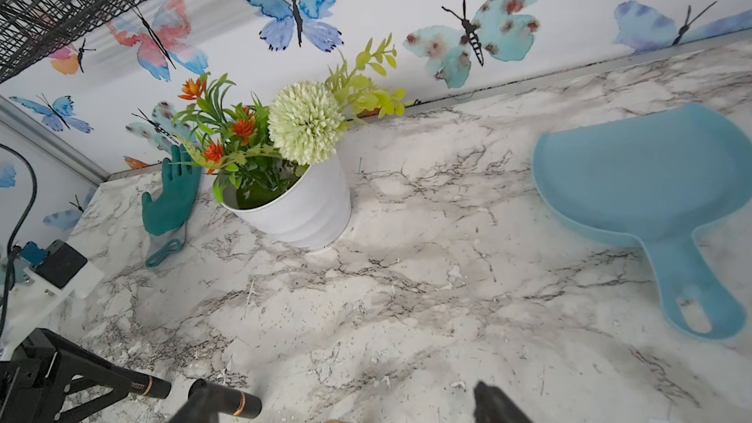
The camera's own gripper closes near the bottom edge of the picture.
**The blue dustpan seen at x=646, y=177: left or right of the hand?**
I'm going with right.

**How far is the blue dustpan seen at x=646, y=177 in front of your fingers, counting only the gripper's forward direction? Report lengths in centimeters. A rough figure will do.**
Around 21 cm forward.

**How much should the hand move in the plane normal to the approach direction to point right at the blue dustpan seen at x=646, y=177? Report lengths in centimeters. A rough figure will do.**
It's 25 cm right and 2 cm down in the gripper's frame.

